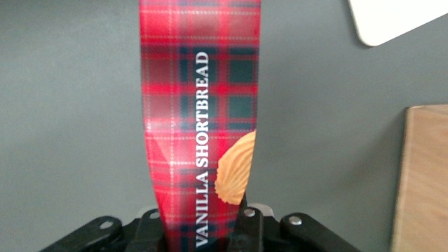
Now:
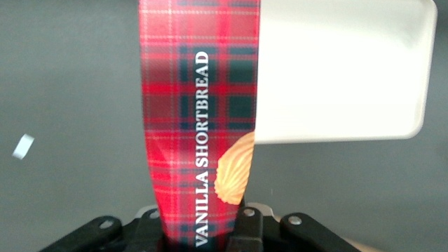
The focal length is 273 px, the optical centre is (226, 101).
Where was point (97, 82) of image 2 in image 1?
hidden
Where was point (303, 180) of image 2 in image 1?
[438, 60]
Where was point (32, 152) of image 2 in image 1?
hidden
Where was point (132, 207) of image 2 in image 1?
[300, 147]
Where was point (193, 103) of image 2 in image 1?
moved
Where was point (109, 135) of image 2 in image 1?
[259, 89]
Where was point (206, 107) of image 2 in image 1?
moved
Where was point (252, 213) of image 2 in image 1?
on the gripper
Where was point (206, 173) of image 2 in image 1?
moved
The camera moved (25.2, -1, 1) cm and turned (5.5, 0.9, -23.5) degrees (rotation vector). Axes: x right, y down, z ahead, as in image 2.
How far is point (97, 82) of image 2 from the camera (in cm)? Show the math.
Same point in image 1: hidden, so can't triangulate
Estimated depth ≈ 45.9 cm
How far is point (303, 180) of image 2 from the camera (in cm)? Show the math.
Same point in image 1: (438, 60)
Lens distortion: small
With the camera's turn undone = (438, 60) rotated by (-5.5, -0.9, 23.5) degrees = (426, 172)
Shift in x = 426 − 303 = 123 px
Pixels from centre = 426 − 226 = 200 px
Depth = (focal length × move right − pixels from centre × move ahead) ÷ shift = (273 × 25.2 − 200 × 1) ÷ 123 = (6879.6 − 200) ÷ 123 = 6679.6 ÷ 123 = 54.3 cm
